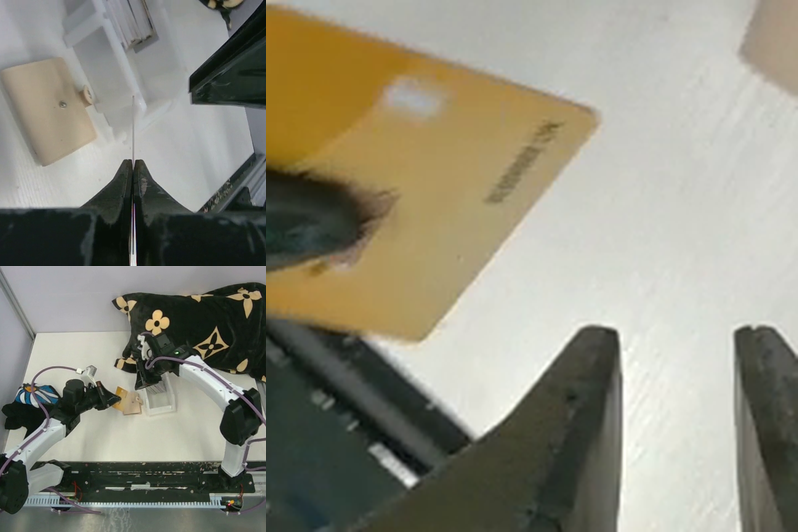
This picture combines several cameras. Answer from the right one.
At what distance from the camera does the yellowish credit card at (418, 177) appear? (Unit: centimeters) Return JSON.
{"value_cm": 19.8}
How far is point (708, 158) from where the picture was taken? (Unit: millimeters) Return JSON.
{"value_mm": 335}
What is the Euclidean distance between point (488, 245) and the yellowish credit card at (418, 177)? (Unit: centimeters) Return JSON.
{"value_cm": 2.3}
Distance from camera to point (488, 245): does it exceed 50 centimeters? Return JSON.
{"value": false}
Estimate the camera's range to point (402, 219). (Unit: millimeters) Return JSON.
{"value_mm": 207}
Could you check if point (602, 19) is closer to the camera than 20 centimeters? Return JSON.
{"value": false}
